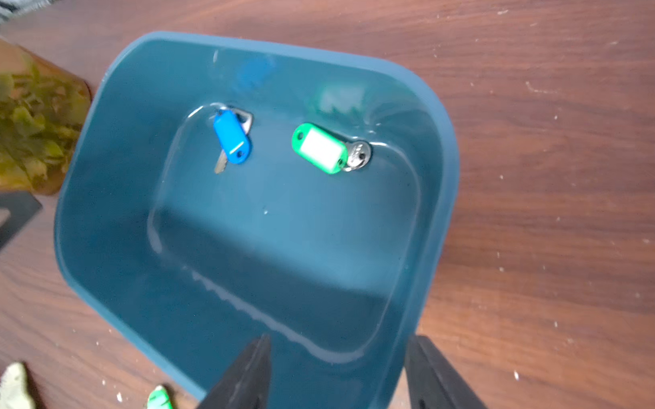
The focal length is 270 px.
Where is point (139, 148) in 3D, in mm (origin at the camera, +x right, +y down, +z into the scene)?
(-160, -44, 226)

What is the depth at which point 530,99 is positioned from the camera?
0.157 meters

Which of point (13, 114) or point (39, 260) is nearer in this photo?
point (13, 114)

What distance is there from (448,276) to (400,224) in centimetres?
3.8

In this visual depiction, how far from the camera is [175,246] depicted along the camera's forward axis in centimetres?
23.4

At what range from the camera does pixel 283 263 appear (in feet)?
0.638

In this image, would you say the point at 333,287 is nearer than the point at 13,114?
Yes

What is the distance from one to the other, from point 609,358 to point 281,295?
0.581 ft

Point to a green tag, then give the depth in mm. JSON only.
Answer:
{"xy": [319, 148], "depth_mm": 184}

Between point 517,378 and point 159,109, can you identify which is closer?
point 517,378

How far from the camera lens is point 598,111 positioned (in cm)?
14.5

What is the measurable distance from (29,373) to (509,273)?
454mm

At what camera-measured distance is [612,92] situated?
0.474 ft

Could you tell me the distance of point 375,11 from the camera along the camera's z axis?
201mm

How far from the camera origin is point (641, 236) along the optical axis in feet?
0.434

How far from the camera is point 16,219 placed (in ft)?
0.617

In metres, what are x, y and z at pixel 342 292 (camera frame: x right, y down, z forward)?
(0.010, 0.054, 0.177)

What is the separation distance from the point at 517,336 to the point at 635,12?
177 millimetres
